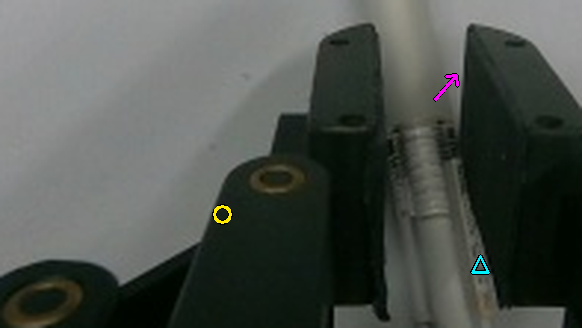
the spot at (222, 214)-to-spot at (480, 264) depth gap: 2 cm
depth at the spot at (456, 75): 10 cm
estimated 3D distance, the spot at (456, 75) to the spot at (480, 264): 3 cm
